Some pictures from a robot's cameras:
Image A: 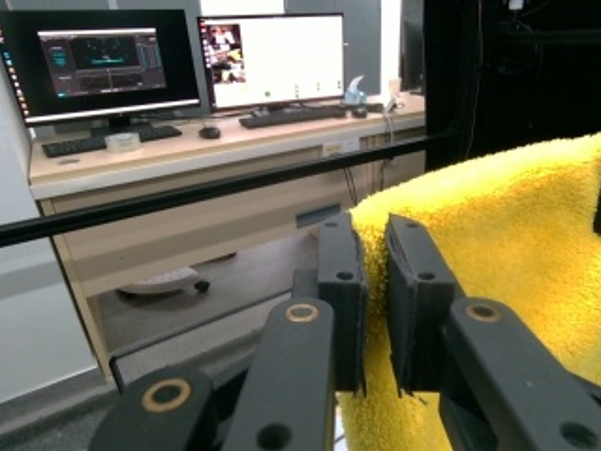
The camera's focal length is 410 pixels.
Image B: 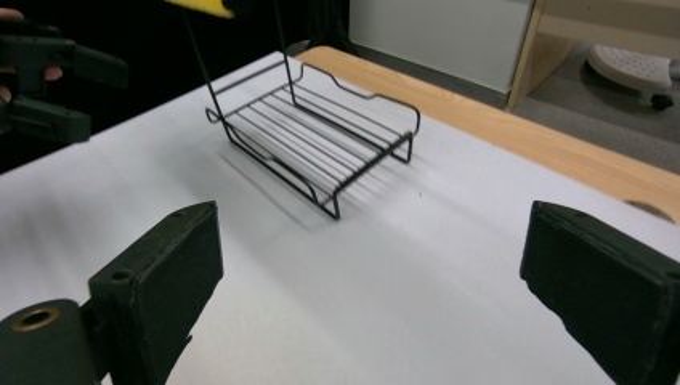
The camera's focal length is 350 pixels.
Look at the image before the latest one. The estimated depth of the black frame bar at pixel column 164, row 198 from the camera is 39 inches.
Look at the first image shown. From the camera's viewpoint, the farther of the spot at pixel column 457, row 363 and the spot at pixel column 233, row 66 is the spot at pixel column 233, row 66.
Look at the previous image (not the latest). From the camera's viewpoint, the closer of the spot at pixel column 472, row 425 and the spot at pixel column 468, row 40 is the spot at pixel column 472, row 425.
